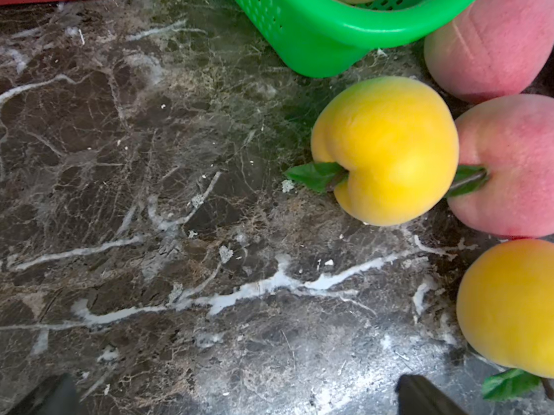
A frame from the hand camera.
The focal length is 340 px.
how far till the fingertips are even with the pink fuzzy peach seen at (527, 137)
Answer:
0.112 m
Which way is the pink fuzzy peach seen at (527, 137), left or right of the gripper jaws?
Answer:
Right
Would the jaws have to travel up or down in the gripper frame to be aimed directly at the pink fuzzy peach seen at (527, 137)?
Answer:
Up
